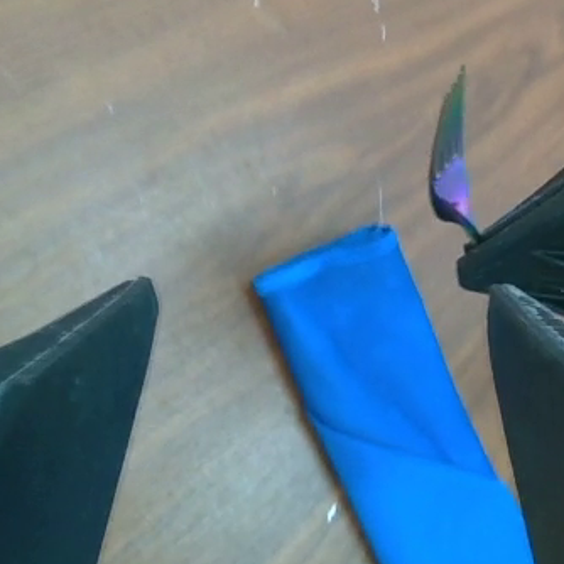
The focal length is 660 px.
Q1. How long is a straight line from the fingertips to the blue cloth @ (439, 517)? Roughly is fine.
A1. About 24 centimeters

